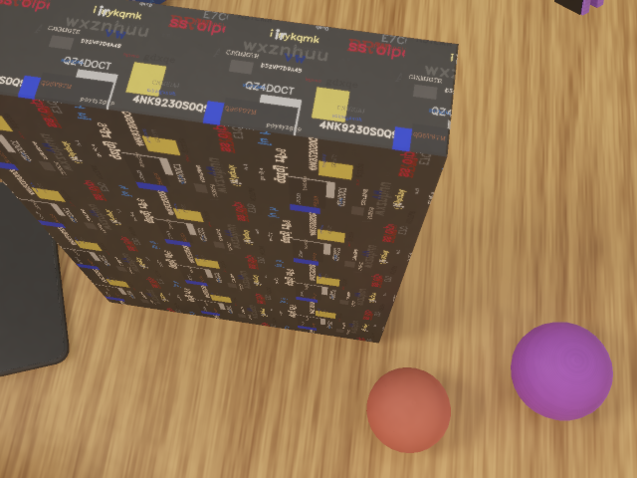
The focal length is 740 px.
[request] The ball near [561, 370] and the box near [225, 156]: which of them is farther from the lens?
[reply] The ball.
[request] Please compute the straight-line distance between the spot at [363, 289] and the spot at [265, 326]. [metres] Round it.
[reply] About 0.14 meters.
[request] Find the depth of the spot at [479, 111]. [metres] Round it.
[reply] Close to 0.62 meters.
